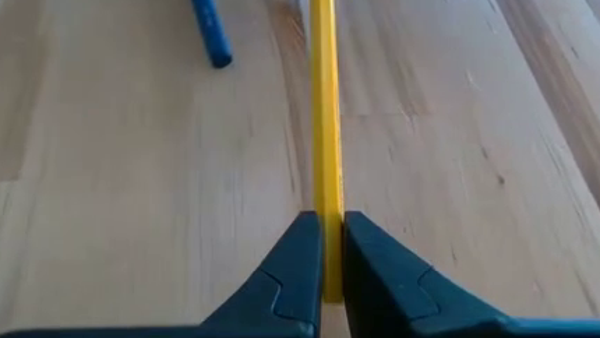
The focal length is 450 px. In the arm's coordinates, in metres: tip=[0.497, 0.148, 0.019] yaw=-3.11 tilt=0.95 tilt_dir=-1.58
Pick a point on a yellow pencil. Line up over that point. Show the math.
Yellow pencil: pixel (323, 69)
Where the gripper would land: (325, 263)
Gap right in the image ≈ -0.004 m
Gap up in the image ≈ 0.038 m
Image right, in the arm's axes = (cos(yaw), sin(yaw)) = (cos(-3.11), sin(-3.11)) = (-1.000, -0.032)
Image up, in the arm's axes = (-sin(yaw), cos(yaw)) = (0.032, -1.000)
Move = gap right * image right + gap up * image up = -0.004 * (-1.000, -0.032) + 0.038 * (0.032, -1.000) = (0.005, -0.038) m
Goal = tip + move = (0.497, 0.148) + (0.005, -0.038) = (0.502, 0.110) m
Distance to move = sqrt(0.005^2 + (-0.038)^2) = 0.038 m
Lined up already (within 0.02 m)? 0.038 >= 0.02, so no
